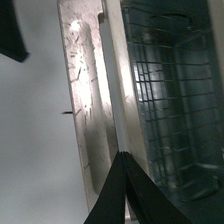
I want to know how far the handle at pixel column 82, row 92 is from the camera.
Relative to the camera, the handle at pixel column 82, row 92 sits at a depth of 111 mm.
I want to know how far the spot at pixel column 34, row 115 is from the camera.
Relative to the camera, the spot at pixel column 34, row 115 sits at a depth of 242 mm.
I want to know how far the spot at pixel column 17, row 178 is from the camera.
Relative to the camera, the spot at pixel column 17, row 178 sits at a depth of 224 mm.
I want to know how far the spot at pixel column 135, row 126 is from the camera.
Relative to the camera, the spot at pixel column 135, row 126 sits at a depth of 96 mm.
I want to know how far the spot at pixel column 110, row 101 is from the camera.
Relative to the camera, the spot at pixel column 110, row 101 sits at a depth of 114 mm.
I want to know how far the spot at pixel column 66, row 56 is from the camera.
Relative to the camera, the spot at pixel column 66, row 56 sits at a depth of 110 mm.
Give the depth of the spot at pixel column 159, row 39 relative to the camera.
The camera depth at the spot at pixel column 159, row 39 is 285 mm.
